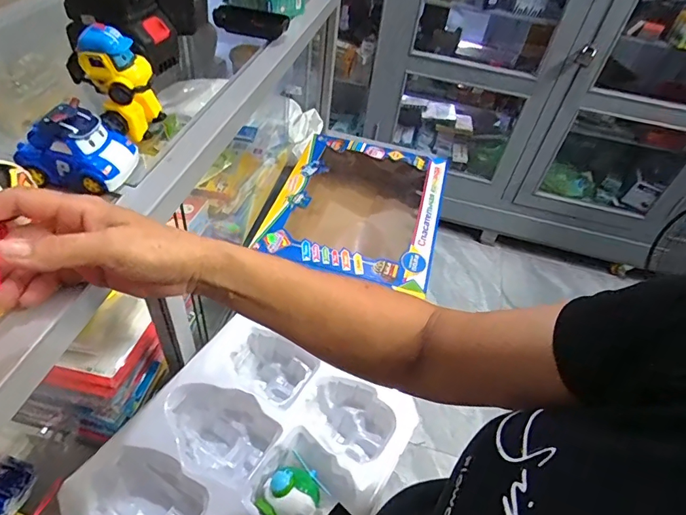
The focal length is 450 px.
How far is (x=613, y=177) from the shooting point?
1.72 meters

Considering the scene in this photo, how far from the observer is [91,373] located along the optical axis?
0.55 m

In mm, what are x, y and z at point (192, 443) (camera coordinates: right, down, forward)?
(-194, 239, 573)

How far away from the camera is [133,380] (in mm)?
577

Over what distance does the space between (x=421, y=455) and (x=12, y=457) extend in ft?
3.56

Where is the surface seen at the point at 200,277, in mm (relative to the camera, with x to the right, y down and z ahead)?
(-104, 15, 324)

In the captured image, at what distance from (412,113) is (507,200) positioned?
1.793ft

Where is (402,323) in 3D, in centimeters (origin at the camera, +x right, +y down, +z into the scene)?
(5.0, 5.5, 37.6)

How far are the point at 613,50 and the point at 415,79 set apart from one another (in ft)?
2.06

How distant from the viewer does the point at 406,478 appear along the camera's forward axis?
132.4cm

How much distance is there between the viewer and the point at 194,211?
0.83m

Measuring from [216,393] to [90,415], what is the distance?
15.9cm

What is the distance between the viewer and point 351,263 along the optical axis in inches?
28.98

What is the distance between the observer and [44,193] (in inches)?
11.29

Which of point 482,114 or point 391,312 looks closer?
point 391,312

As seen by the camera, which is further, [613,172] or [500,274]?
[500,274]

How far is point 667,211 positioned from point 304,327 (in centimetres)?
190.0

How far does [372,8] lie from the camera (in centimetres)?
161.0

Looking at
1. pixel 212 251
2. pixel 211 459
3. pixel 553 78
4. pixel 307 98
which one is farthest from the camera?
pixel 553 78

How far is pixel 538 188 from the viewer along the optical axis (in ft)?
5.90

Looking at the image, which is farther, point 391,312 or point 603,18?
point 603,18

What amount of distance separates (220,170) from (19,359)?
638 mm

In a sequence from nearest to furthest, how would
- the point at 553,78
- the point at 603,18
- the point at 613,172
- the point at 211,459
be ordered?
the point at 211,459 → the point at 603,18 → the point at 553,78 → the point at 613,172
